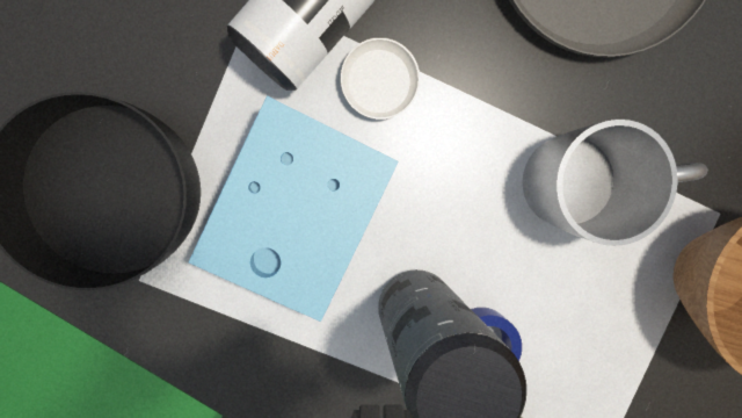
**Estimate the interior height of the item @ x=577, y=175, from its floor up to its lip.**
5.1 centimetres

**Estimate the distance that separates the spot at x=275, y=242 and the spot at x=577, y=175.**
21.0 centimetres

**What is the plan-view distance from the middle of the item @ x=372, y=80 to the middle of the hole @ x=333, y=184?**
7.5 centimetres

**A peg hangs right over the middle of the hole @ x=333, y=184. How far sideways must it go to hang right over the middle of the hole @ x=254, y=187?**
4.6 centimetres

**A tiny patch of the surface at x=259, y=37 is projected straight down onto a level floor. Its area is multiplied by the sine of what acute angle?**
86°

